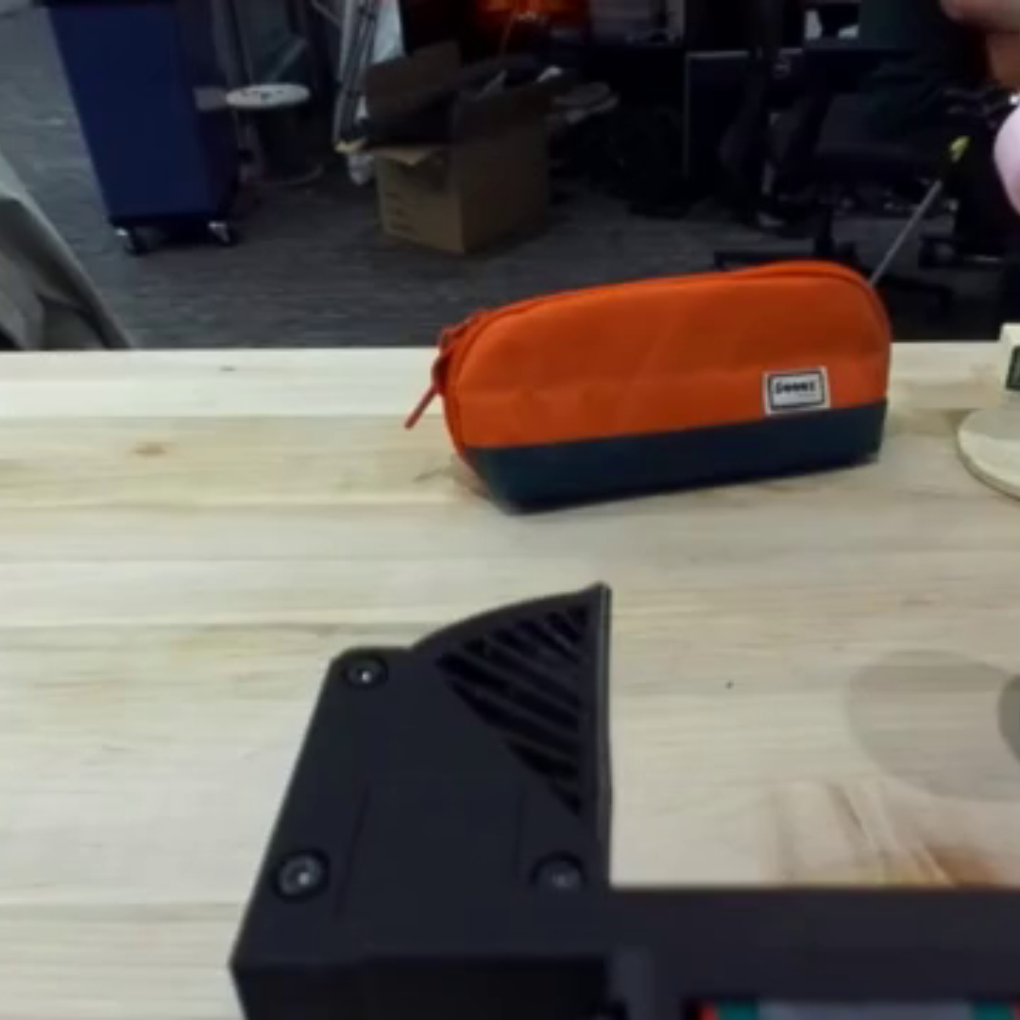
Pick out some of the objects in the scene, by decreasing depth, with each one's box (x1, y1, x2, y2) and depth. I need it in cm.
1. blue bin: [45, 0, 238, 249]; 337.0 cm
2. cardboard box: [366, 42, 552, 255]; 329.4 cm
3. orange pencil case: [408, 261, 892, 507]; 50.5 cm

